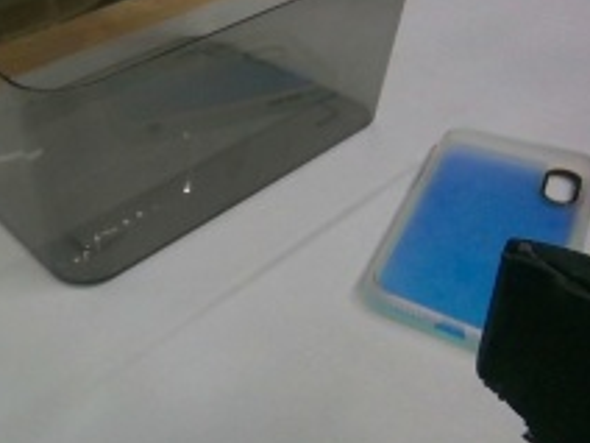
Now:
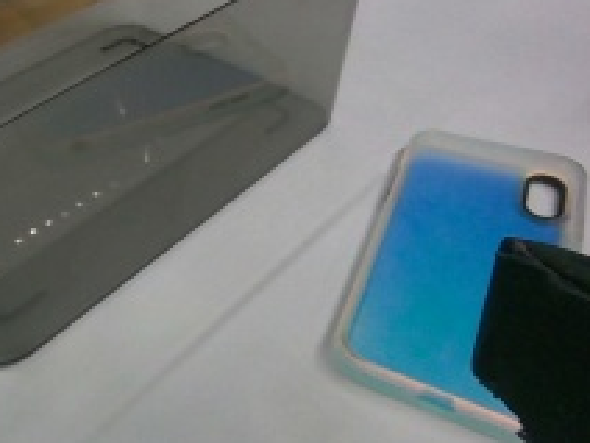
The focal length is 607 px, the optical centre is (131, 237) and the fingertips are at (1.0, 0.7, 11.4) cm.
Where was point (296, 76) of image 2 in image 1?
[344, 81]
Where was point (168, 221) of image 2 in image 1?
[226, 194]
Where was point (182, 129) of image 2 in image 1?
[243, 120]
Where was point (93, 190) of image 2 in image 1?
[166, 161]
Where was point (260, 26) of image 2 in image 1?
[313, 37]
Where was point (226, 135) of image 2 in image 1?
[281, 126]
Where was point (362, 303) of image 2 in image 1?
[392, 256]
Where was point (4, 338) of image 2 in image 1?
[89, 264]
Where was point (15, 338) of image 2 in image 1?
[98, 264]
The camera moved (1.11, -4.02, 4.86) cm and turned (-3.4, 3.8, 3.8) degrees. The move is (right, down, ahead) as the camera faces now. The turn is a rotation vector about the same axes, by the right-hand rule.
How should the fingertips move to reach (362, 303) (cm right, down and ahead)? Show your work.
In image 1: (392, 256)
Lens distortion: small
With the camera's turn undone = (392, 256) rotated by (3.4, -3.8, -3.8) degrees = (345, 204)
Disparity in y = 204 - 303 = -99 px
Pixels from centre = 204 - 237 = -33 px
Depth = (focal length * move down - pixels from centre * move ahead) / disparity = (607 * (-4.02) - (-33) * 4.86) / (-99) = (-2440.14 - (-160.38)) / (-99) = -2279.76 / (-99) = 23.0 cm
Right of the camera = (x - centre x) * depth / focal length = (362 - 131) * 23.0 / 607 = 8.8 cm
Down from the camera = (y - centre y) * depth / focal length = (303 - 237) * 23.0 / 607 = 2.5 cm
From the fingertips = (right, down, depth) - fingertips = (8.8, 2.5, 23.0) - (1.0, 0.7, 11.4) = (7.8, 1.8, 11.6) cm
Between the fingers? no
